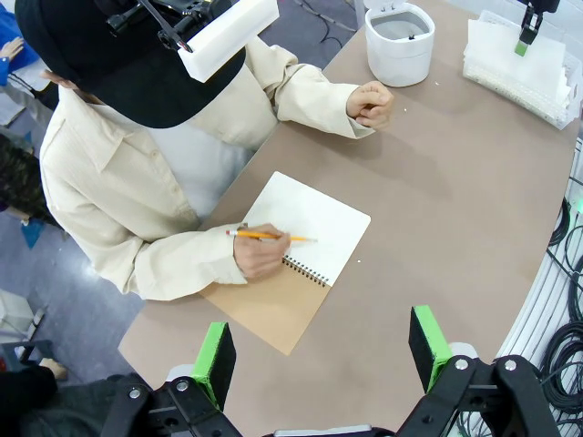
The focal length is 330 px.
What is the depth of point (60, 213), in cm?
46.7
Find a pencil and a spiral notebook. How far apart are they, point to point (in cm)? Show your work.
Pencil: pixel (250, 234), depth: about 52.7 cm
Spiral notebook: pixel (276, 305), depth: about 56.3 cm
Offset across the image: about 13.2 cm
Depth offset = 56.3 - 52.7 = 3.6 cm
Total distance = sqrt(offset across the image^2 + depth offset^2) = sqrt(13.2^2 + 3.6^2) = 13.7 cm
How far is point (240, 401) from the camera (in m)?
0.523
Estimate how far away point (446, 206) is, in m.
0.549
